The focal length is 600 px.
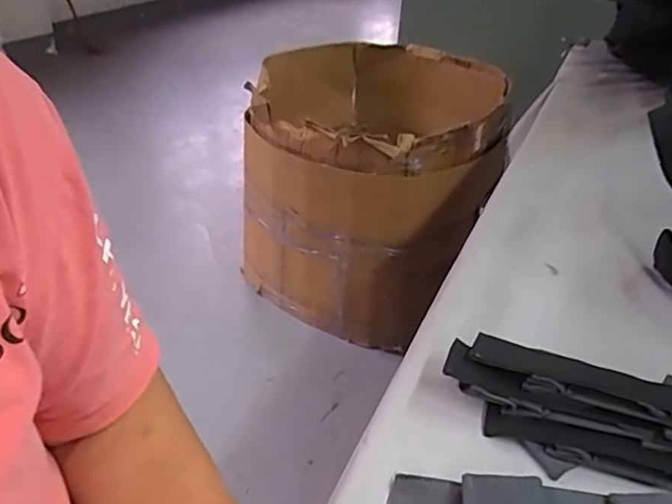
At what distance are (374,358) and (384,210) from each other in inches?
17.13

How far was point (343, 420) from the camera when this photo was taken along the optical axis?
1.481m

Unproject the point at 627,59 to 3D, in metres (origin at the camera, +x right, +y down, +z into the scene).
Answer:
(0.754, -0.497, 1.546)

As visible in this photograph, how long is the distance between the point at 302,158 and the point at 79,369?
4.097 ft

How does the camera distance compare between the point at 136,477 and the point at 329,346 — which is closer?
the point at 136,477

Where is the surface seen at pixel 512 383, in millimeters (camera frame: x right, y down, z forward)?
(141, 105, 480)

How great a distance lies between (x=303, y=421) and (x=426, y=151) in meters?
0.733

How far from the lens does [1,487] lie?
0.662 ft

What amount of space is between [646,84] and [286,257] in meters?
1.007

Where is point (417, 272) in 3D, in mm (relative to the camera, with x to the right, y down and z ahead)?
(210, 53, 1543)

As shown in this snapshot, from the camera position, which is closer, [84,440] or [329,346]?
[84,440]

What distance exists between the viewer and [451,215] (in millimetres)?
1519

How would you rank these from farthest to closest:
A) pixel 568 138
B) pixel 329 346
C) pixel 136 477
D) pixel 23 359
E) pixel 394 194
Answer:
pixel 329 346
pixel 394 194
pixel 568 138
pixel 136 477
pixel 23 359

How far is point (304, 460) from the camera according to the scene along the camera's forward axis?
4.607 ft

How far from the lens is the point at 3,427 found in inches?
7.96

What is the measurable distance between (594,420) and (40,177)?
0.416m

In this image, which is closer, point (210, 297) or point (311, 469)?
point (311, 469)

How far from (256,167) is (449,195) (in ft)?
1.779

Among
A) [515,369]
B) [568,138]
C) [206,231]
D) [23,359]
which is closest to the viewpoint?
[23,359]

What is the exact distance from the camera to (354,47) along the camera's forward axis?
2.050 m

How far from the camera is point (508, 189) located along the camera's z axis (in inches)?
40.48

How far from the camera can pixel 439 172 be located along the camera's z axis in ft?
4.820

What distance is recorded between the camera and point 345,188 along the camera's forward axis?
5.044 ft
